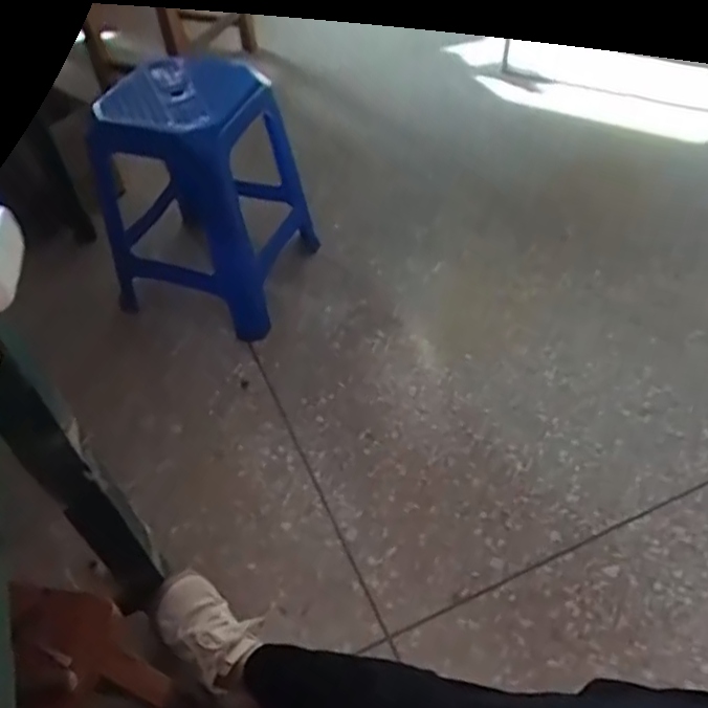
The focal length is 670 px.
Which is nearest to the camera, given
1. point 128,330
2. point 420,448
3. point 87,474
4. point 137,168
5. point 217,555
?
point 87,474

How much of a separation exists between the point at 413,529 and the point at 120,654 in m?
0.516

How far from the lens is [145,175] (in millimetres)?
1730

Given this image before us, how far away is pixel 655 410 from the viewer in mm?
1204

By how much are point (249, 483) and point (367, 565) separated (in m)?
0.271

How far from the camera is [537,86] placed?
2.208m

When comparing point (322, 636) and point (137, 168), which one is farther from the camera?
point (137, 168)

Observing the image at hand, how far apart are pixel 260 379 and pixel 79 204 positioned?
0.736m

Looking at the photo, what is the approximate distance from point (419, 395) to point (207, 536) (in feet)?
1.547

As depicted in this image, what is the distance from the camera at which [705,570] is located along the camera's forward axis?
1.026 metres

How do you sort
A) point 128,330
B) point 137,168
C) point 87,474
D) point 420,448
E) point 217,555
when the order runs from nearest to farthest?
point 87,474
point 217,555
point 420,448
point 128,330
point 137,168

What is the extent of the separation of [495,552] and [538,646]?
158mm

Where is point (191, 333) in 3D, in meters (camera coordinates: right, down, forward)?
(-0.361, -0.045, 1.491)

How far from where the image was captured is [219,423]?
1282mm

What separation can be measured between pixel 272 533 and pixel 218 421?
0.895 feet

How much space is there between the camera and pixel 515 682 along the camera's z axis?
0.962m

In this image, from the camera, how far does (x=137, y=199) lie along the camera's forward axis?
1796 mm

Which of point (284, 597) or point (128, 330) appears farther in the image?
point (128, 330)

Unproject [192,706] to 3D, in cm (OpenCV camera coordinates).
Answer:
(-21.7, 47.2, 90.0)

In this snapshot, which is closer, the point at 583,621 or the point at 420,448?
the point at 583,621

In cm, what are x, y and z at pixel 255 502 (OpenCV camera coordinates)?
(-17.8, 26.6, 120.6)

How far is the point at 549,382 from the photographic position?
1.308 meters

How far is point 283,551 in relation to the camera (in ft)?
3.591
